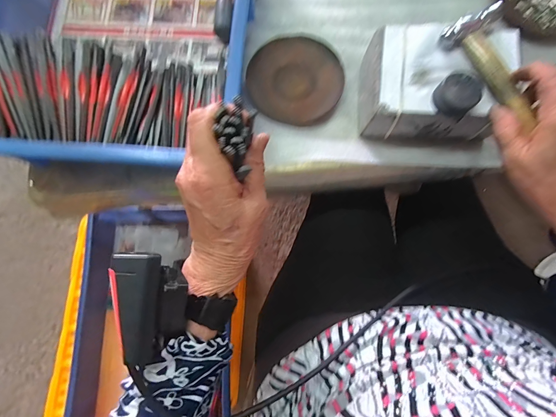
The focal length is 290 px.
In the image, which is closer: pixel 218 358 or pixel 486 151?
pixel 218 358

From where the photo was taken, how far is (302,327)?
1.424ft

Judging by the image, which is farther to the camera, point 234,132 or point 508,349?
point 508,349

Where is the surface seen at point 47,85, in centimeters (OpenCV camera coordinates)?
(-22.5, -12.0, 28.2)

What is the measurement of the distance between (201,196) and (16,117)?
0.24 metres

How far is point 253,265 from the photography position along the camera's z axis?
859 millimetres

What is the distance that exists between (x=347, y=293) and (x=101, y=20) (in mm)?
511

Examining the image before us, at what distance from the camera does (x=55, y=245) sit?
0.89m

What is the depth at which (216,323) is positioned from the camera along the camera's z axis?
214 millimetres

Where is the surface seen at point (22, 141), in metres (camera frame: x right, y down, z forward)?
(-0.249, -0.066, 0.282)

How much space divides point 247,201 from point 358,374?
0.17 meters

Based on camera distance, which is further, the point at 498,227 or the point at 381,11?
the point at 498,227

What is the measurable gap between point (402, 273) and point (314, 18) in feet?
1.21

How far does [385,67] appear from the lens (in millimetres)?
296

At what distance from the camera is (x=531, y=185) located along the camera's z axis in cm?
25.1

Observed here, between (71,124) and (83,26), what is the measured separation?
18.4 cm

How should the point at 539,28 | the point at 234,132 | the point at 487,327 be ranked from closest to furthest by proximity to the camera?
the point at 234,132
the point at 487,327
the point at 539,28

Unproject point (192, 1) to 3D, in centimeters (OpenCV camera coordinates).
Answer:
(-11.3, -27.2, 38.0)

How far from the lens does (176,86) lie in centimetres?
31.7

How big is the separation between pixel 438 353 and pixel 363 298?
204 mm

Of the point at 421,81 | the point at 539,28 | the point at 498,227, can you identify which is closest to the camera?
the point at 421,81

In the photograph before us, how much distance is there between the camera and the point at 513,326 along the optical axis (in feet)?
0.94

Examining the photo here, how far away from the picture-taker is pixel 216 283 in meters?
0.21
